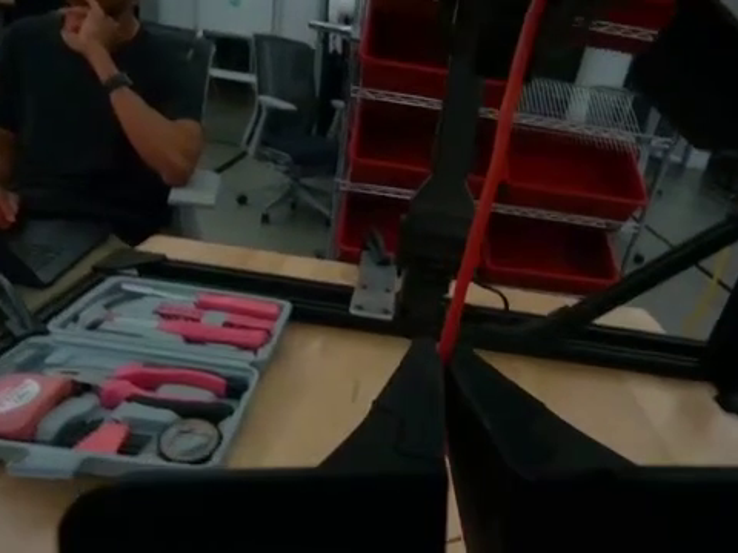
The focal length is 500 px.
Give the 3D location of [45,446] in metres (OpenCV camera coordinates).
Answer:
(-0.225, 0.118, 0.358)

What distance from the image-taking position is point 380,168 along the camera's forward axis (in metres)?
1.88

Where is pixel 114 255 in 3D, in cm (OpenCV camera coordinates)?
(-31.0, -2.5, 62.8)

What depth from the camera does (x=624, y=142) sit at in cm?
191.8

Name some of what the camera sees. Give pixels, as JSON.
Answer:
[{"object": "cord", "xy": [445, 341]}]

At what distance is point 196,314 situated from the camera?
533 millimetres

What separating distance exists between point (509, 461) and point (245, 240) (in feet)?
9.04

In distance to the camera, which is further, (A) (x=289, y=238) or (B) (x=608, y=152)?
(A) (x=289, y=238)

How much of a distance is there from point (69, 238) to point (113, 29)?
0.47 m

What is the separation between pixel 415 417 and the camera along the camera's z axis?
0.07 metres

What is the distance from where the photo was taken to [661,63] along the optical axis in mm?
137

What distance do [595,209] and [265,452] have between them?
177.4 centimetres

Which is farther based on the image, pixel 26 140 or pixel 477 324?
pixel 26 140

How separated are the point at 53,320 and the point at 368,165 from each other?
1.50m

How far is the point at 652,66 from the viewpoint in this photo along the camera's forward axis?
0.14m

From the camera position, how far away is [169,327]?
0.50m

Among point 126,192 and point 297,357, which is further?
point 126,192

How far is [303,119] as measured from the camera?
3090 mm
